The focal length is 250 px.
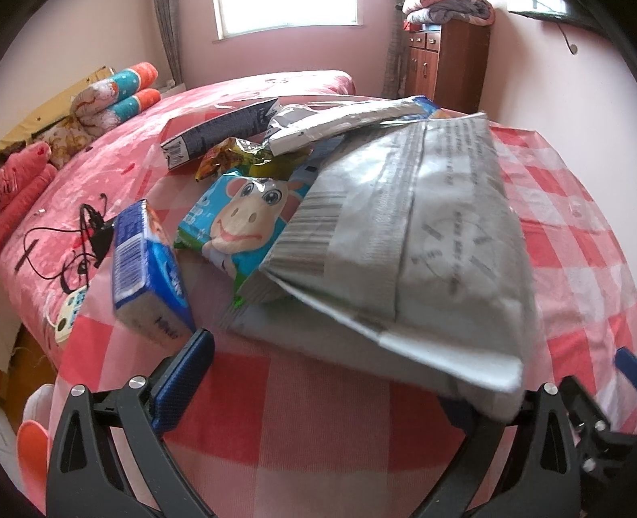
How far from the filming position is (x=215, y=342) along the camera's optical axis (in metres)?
0.115

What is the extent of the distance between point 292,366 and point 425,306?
2.80 inches

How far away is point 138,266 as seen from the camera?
83mm

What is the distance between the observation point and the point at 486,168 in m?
0.079

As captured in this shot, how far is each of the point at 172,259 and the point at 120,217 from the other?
40 millimetres

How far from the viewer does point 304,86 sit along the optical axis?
32.07 inches

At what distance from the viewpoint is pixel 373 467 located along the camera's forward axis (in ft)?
0.250

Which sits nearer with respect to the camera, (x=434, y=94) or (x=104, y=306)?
(x=104, y=306)

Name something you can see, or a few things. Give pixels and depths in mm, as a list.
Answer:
- grey bag (406,239): 71 mm

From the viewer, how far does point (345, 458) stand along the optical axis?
8.0cm

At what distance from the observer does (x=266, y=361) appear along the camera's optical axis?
0.110 m

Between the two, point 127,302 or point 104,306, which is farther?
point 104,306

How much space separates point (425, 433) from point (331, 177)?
121 mm

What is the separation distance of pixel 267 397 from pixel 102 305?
5.47 inches

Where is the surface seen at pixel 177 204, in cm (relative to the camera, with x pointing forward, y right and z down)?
(18.7, -12.2, -4.8)

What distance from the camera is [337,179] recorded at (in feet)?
0.313

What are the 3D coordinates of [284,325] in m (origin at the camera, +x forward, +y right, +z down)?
(0.114, -0.016, 0.032)

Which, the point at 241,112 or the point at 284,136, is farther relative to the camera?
the point at 241,112
